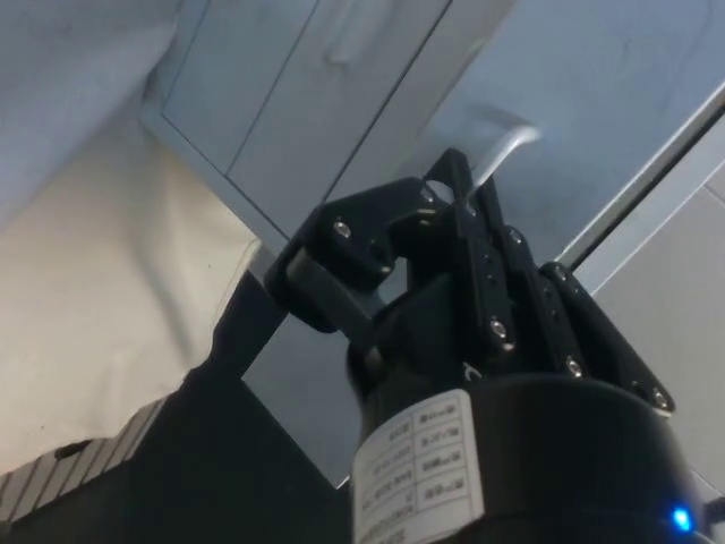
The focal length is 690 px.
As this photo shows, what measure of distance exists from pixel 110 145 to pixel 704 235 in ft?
3.221

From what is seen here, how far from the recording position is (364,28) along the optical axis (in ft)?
1.387

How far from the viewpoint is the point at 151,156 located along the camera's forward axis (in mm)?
584

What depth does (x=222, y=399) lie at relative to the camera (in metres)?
1.256

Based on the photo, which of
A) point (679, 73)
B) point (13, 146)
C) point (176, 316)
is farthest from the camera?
point (176, 316)

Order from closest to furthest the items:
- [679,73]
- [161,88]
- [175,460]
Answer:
[679,73], [161,88], [175,460]

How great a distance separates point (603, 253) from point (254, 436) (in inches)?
39.31

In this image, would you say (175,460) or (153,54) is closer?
(153,54)

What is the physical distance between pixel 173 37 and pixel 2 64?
128 millimetres

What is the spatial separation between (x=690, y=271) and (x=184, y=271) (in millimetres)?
868

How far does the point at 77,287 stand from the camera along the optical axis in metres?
0.654

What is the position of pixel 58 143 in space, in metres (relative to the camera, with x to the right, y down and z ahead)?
(-0.208, -0.096, 0.472)

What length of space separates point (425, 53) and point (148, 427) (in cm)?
87.2

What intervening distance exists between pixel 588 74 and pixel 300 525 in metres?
1.049

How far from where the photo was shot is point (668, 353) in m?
1.246

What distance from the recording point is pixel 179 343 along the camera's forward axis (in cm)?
91.9

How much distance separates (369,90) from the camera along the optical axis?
0.432m

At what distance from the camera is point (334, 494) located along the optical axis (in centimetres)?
128.2

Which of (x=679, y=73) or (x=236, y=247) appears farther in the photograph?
(x=236, y=247)

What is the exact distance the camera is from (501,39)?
13.23 inches

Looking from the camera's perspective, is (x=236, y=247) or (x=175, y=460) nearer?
(x=236, y=247)

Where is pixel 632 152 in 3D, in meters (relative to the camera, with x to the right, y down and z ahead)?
(0.124, -0.061, 0.320)

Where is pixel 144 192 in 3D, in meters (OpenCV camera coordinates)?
(-0.195, -0.082, 0.613)
